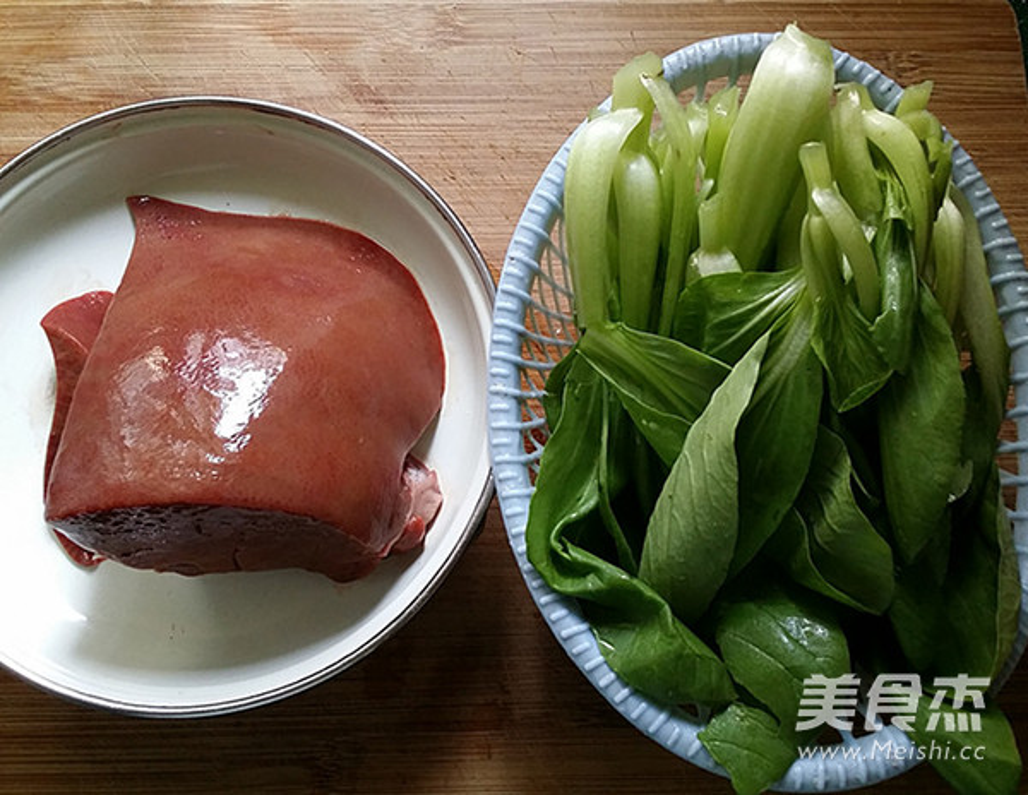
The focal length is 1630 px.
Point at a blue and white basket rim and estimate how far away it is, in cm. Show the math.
Pixel: (519, 460)
Edge pixels: (699, 763), (756, 33)
Size in pixels = √((756 - 699)² + (763 - 33)²) = 732 px
Physical size ≈ 26.1 cm
Distance from the camera = focal length × physical size / size in pixels = 1630 × 26.1 / 732 = 58.1 cm
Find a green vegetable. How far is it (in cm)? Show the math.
Pixel: (701, 502)
Edge pixels: (674, 609), (763, 338)
Size in pixels = √((763 - 674)² + (609 - 338)²) = 285 px
Physical size ≈ 9.3 cm
Distance from the camera = focal length × physical size / size in pixels = 1630 × 9.3 / 285 = 53.2 cm
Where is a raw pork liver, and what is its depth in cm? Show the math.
Pixel: (244, 400)
Edge pixels: (55, 427), (442, 372)
Size in pixels = √((442 - 55)² + (427 - 372)²) = 391 px
Physical size ≈ 14.5 cm
Distance from the camera = focal length × physical size / size in pixels = 1630 × 14.5 / 391 = 60.4 cm
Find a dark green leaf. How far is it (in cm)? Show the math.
Pixel: (602, 579)
Edge pixels: (567, 370), (674, 699)
Size in pixels = √((674 - 567)² + (699 - 370)²) = 346 px
Physical size ≈ 11.8 cm
Distance from the camera = focal length × physical size / size in pixels = 1630 × 11.8 / 346 = 55.6 cm
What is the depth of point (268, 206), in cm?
67.8
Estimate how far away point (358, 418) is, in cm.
61.0
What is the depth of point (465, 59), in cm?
68.3
